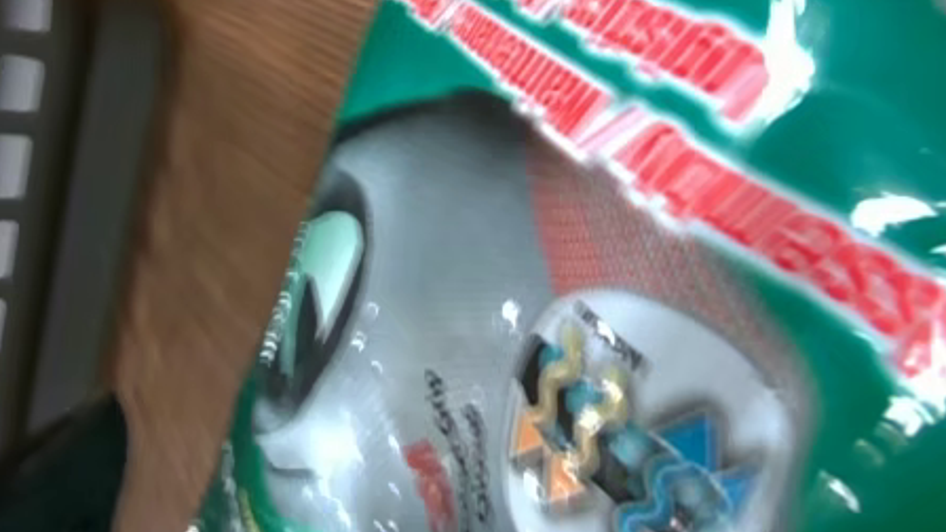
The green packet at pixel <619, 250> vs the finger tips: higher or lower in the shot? Higher.
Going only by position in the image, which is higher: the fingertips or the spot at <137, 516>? The fingertips.
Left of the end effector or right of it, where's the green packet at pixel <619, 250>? Right.
